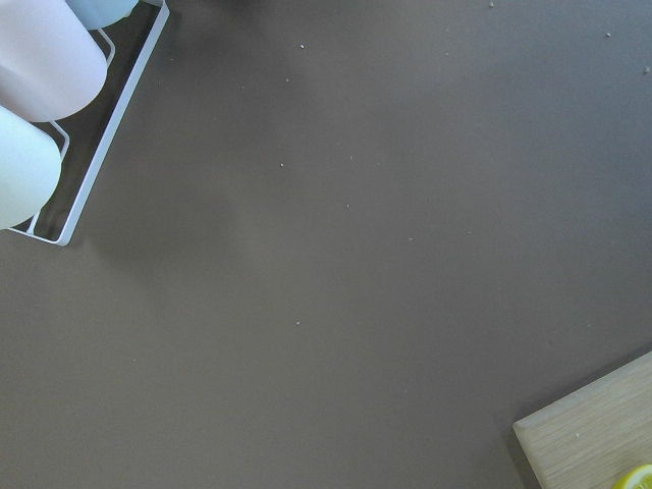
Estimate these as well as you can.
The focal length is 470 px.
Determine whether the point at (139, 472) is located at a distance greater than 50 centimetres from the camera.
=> No.
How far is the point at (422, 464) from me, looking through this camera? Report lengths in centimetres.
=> 37.0 centimetres from the camera.
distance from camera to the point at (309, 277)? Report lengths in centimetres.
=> Approximately 38.9 centimetres.
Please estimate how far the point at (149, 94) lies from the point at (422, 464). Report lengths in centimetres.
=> It's about 37.8 centimetres.
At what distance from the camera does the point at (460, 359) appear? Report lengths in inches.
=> The camera is 15.1 inches from the point at (460, 359).
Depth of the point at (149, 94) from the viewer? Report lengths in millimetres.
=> Roughly 406 millimetres from the viewpoint.
